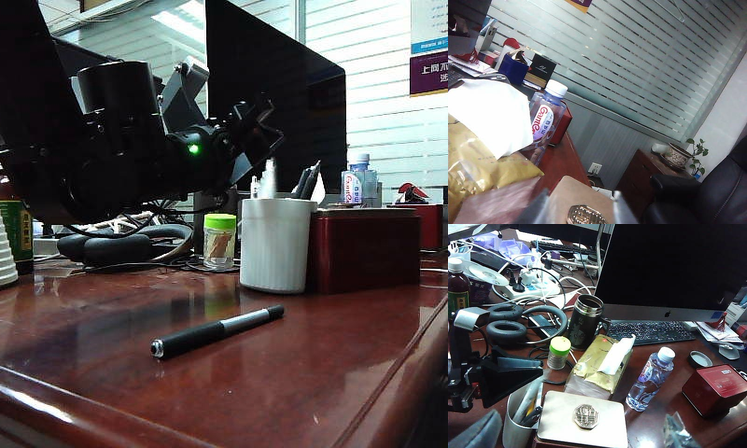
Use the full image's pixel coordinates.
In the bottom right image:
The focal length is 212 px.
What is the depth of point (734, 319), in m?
1.093
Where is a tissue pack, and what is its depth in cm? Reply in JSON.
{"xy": [597, 364], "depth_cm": 49.1}
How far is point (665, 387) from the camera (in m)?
0.645
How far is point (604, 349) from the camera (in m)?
0.544
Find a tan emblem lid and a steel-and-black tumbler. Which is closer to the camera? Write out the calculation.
Tan emblem lid: at (583, 417), depth ≈ 37.2 cm
Steel-and-black tumbler: at (585, 319), depth ≈ 59.0 cm
Comparison: 37.2 < 59.0
Closer: tan emblem lid
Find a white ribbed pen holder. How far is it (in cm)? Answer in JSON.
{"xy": [514, 427], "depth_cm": 33.1}
